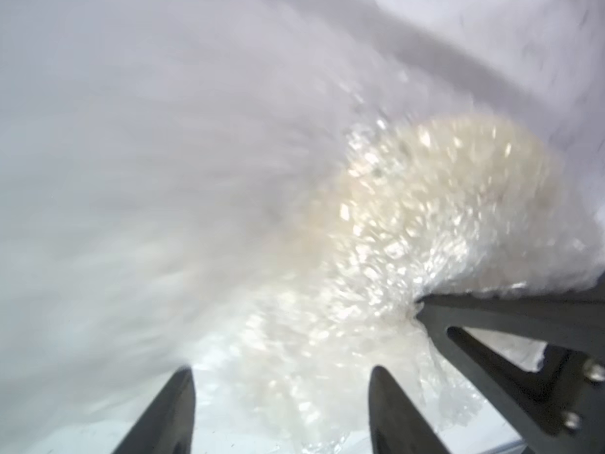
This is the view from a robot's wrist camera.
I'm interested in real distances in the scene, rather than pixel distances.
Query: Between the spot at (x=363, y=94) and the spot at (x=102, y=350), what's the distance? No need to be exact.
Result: 13 centimetres
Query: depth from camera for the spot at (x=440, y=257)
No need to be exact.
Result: 14 centimetres
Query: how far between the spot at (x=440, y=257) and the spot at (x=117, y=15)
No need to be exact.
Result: 13 centimetres
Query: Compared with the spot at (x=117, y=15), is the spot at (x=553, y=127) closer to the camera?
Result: no
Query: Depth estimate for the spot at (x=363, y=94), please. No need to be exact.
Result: 11 centimetres
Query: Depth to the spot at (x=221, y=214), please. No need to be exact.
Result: 12 centimetres
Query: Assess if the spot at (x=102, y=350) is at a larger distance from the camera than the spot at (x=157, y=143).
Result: yes
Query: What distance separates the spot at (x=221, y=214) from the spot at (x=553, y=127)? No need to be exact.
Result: 15 centimetres
